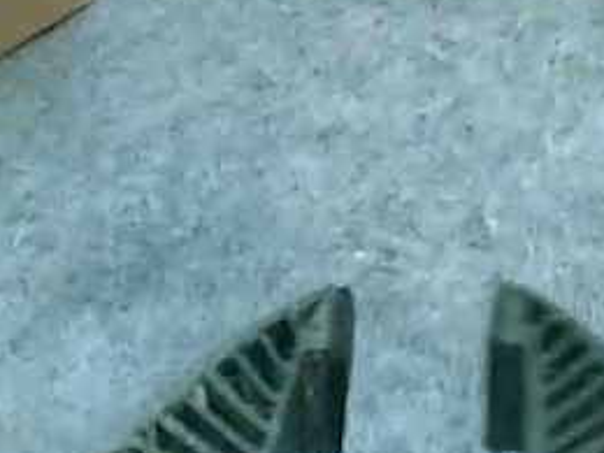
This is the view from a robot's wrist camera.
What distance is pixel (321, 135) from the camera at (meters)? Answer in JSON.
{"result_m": 0.230}

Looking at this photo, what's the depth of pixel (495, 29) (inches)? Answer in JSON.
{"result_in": 9.0}

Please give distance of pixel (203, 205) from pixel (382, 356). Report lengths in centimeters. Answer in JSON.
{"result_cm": 5.5}

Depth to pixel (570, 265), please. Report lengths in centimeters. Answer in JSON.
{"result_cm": 19.8}

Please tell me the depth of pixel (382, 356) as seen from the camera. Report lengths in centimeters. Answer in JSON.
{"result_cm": 20.3}

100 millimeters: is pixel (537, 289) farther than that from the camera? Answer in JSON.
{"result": true}

